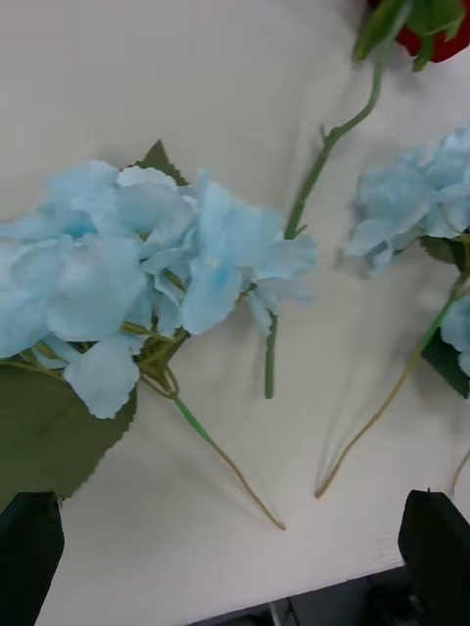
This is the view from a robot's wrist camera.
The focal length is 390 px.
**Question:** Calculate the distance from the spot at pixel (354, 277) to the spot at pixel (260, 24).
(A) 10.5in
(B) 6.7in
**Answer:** (B) 6.7in

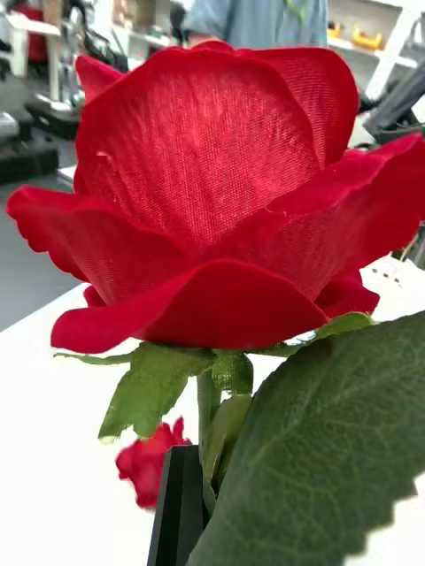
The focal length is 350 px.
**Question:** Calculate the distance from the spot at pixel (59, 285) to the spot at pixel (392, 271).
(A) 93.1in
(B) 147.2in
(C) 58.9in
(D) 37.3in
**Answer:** (C) 58.9in

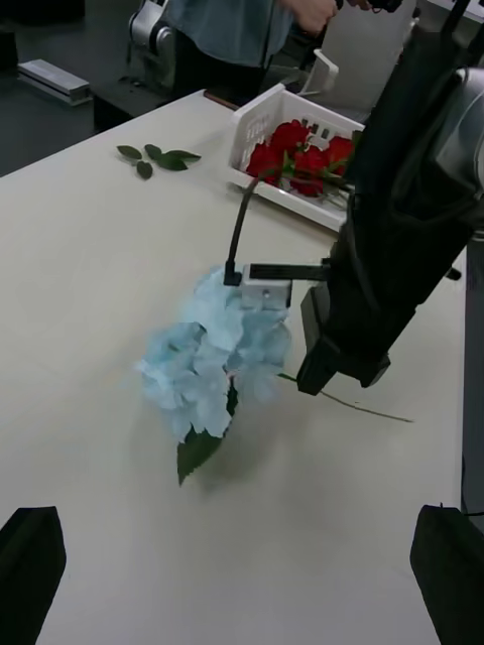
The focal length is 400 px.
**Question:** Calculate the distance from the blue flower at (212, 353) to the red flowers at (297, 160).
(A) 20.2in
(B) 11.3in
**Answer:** (A) 20.2in

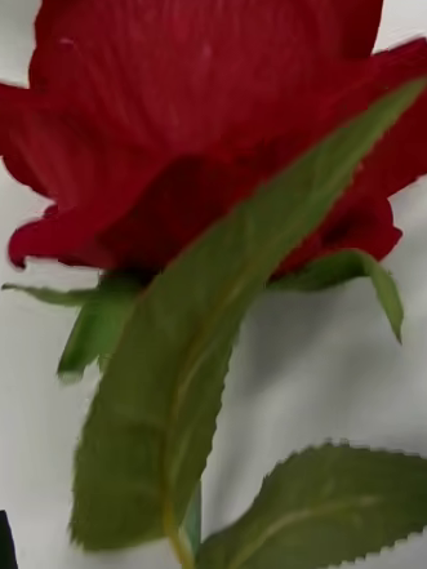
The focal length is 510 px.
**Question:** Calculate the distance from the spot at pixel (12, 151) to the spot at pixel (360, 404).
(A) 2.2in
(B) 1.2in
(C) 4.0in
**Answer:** (C) 4.0in

